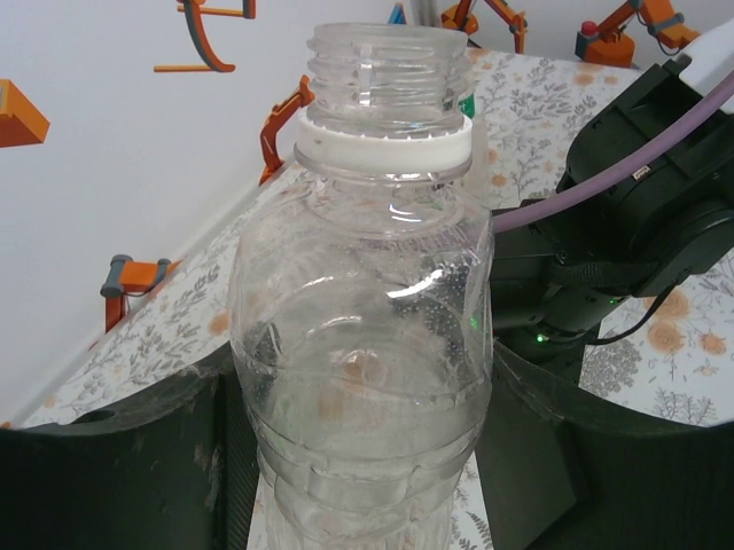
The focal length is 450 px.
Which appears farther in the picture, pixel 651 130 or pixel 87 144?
pixel 87 144

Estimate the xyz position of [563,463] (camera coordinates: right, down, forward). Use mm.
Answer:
(32, 30, 70)

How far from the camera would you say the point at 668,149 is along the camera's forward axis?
196 mm

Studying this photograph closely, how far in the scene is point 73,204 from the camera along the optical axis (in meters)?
0.550

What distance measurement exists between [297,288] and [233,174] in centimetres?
66.7

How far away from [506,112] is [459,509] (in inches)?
22.00

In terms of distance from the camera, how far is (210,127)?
65.0cm

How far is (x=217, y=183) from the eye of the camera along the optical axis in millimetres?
698

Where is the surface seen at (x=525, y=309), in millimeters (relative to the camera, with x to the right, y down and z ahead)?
(89, 19, 245)

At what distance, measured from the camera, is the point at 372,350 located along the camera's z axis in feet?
0.300

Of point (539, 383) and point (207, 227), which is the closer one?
point (539, 383)

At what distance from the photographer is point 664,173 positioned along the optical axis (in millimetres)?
197

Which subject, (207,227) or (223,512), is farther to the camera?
(207,227)

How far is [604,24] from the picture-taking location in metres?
0.719

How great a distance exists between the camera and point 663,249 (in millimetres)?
204

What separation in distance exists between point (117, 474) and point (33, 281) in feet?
2.021

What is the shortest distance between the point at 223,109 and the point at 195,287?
0.864 feet
